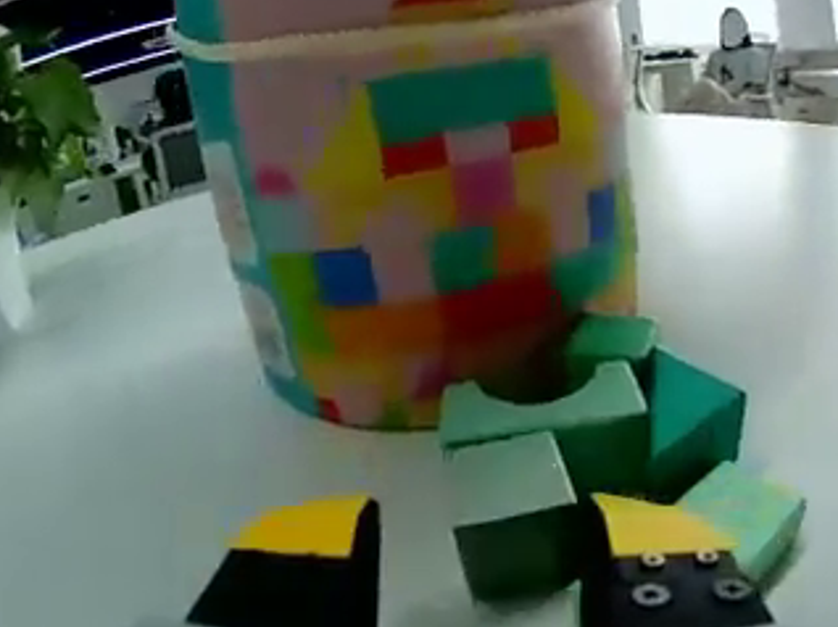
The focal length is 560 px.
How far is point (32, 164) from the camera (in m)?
0.361
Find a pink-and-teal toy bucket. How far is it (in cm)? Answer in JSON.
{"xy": [404, 43], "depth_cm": 15.2}
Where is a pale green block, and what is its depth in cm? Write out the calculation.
Location: (607, 338)
Edges: (567, 346), (651, 352)
Apparent size = sqrt((651 - 567)^2 + (352 - 346)^2) = 84 px
Actual size ≈ 2.9 cm
Depth = focal length * actual size / apparent size = 560 * 2.9 / 84 = 19.3 cm
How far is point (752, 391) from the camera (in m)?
0.187
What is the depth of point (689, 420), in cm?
13.7
